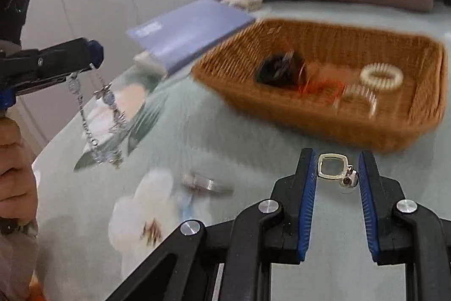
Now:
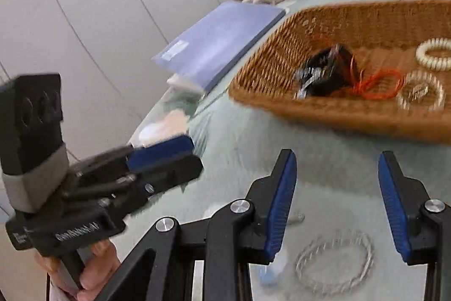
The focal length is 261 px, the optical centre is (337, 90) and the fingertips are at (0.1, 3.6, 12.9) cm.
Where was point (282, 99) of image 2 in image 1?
[235, 86]
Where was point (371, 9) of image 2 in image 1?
[331, 30]
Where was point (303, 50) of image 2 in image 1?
[263, 52]
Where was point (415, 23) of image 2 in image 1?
[366, 48]
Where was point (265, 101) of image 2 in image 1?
[221, 84]
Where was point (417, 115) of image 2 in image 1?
[345, 113]
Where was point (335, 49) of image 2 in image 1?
[290, 53]
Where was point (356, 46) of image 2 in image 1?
[310, 58]
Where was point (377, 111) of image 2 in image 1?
[312, 106]
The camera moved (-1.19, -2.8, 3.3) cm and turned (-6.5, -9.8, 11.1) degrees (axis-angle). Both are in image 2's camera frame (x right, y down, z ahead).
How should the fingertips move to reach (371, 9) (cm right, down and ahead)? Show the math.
Match in image 1: (331, 30)
Lens distortion: too large to triangulate
Depth by eye ~ 32.3 cm
Right of the camera ~ 4.4 cm
Down from the camera ~ -10.4 cm
Offset = (right, down, depth) - fingertips = (4.4, -10.4, 32.3) - (0.1, 3.6, 12.9) = (4.3, -14.0, 19.4) cm
Would the fingertips close on that exact spot? no
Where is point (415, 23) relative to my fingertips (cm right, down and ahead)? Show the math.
Match in image 1: (366, 48)
Lens distortion: too large to triangulate
Depth by eye ~ 30.7 cm
Right of the camera ~ 9.7 cm
Down from the camera ~ -8.3 cm
Offset = (right, down, depth) - fingertips = (9.7, -8.3, 30.7) - (0.1, 3.6, 12.9) = (9.6, -11.9, 17.8) cm
Would the fingertips close on that exact spot? no
